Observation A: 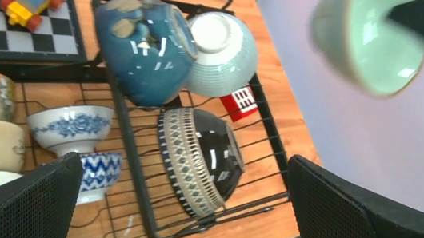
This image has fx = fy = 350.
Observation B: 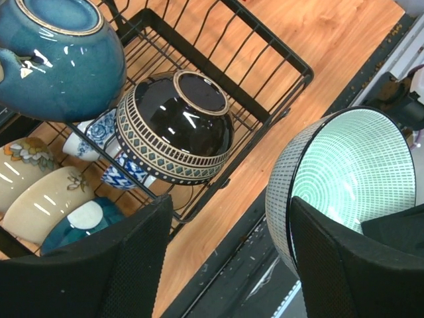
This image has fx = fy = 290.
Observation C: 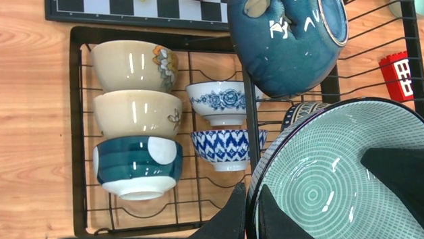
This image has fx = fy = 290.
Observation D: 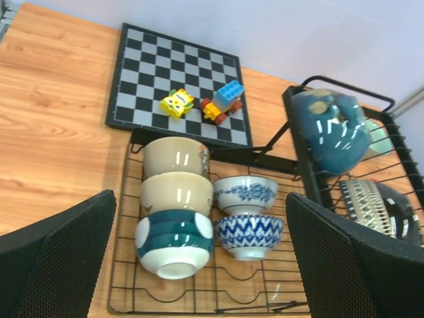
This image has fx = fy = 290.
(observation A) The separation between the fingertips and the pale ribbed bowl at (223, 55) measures 26.3 centimeters.
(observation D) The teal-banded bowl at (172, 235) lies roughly 23.2 centimeters from the fingertips.
